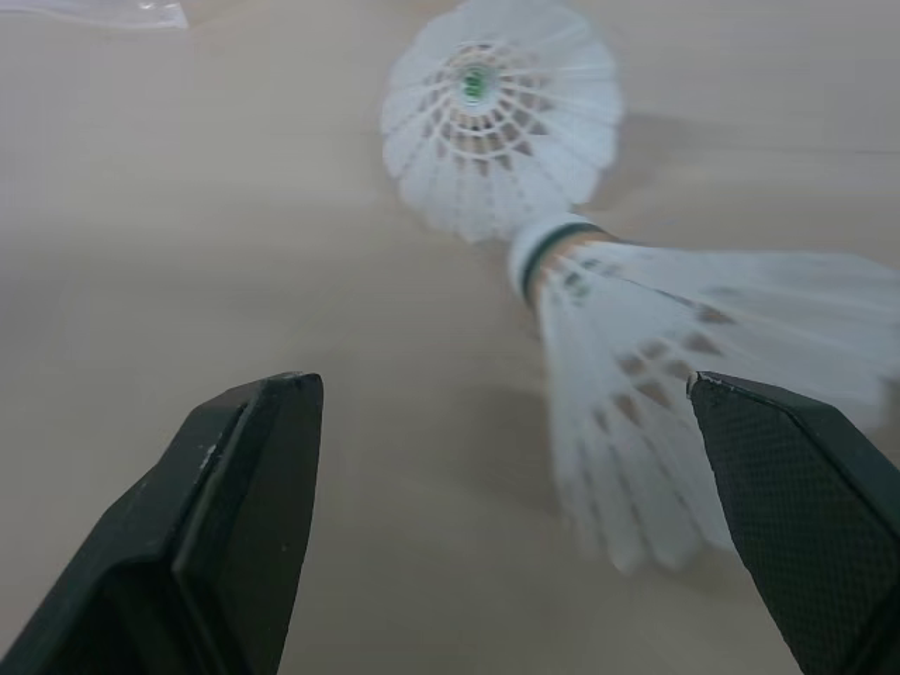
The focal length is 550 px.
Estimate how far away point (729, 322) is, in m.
0.114
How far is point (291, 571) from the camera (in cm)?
7.5
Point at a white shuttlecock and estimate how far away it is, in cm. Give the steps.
Position in the image: (501, 113)
Edges: (381, 120), (619, 120)
Span in the image = 619 - 381 = 238 px
Actual span: about 7.4 cm
Depth = focal length * actual span / span in the image = 550 * 7.4 / 238 = 17.1 cm
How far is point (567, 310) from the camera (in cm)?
12.7
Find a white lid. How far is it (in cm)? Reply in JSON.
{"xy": [532, 235], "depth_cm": 14.2}
